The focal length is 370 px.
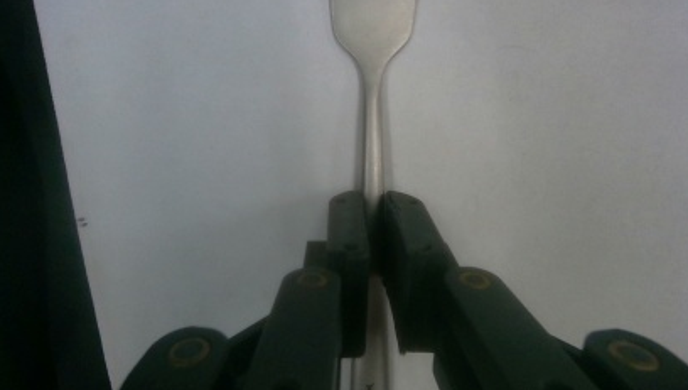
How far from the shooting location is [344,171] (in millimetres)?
104

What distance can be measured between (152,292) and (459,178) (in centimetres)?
10.0

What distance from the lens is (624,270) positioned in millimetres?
114

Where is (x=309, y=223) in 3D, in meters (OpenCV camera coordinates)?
(-0.010, 0.009, 0.110)

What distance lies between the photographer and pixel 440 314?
2.72 inches

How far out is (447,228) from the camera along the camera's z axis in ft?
0.362

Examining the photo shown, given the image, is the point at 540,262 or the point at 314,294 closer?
the point at 314,294

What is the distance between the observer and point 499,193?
0.359 feet

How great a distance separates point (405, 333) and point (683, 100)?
10.9 cm

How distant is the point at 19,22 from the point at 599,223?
0.586ft

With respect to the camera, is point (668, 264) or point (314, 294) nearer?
point (314, 294)

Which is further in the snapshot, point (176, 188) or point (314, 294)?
point (176, 188)

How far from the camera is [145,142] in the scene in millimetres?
106

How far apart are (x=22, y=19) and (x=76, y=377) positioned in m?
0.109

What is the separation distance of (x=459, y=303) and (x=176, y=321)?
0.091 m

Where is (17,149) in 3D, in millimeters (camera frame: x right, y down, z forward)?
(-96, -13, 106)

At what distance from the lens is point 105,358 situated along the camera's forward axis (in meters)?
0.115

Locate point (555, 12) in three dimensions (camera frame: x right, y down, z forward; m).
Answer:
(0.060, -0.052, 0.104)

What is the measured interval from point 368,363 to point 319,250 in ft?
0.117

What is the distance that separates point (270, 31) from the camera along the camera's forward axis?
10.3 cm

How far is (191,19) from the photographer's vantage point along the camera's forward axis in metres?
0.102
